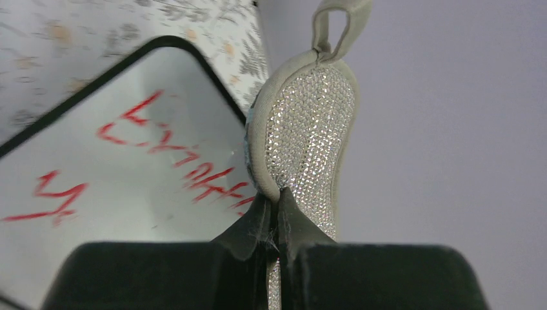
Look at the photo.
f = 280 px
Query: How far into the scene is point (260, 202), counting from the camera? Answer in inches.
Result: 4.6 inches
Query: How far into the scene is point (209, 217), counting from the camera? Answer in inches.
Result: 7.6 inches
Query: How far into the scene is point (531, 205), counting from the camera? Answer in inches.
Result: 12.9 inches
